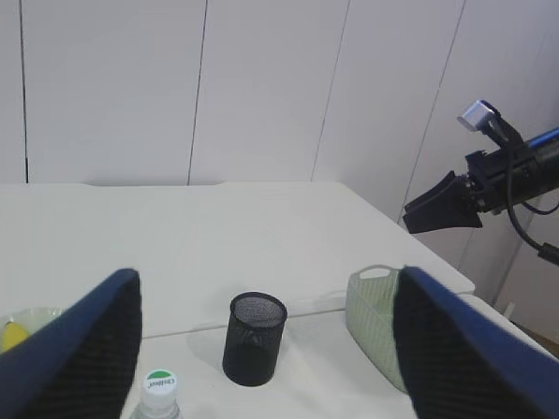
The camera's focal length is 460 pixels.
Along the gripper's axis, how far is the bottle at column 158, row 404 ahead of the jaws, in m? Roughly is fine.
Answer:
0.21 meters
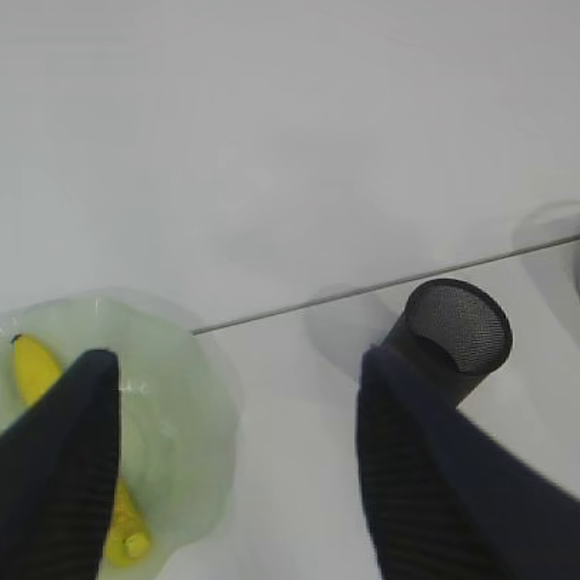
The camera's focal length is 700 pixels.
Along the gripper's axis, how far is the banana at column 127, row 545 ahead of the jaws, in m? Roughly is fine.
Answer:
0.25 meters
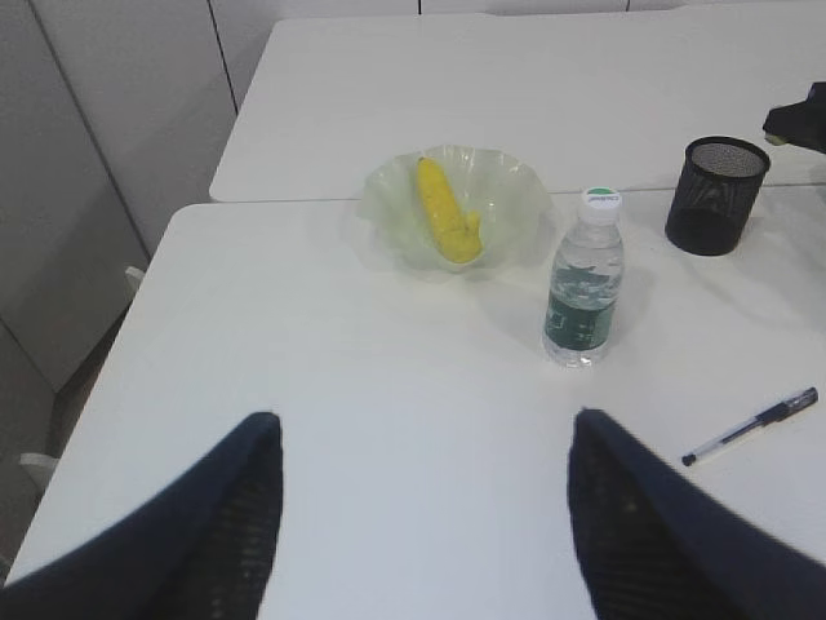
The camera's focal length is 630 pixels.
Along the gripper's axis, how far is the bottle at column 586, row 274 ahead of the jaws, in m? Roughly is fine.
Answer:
0.40 meters
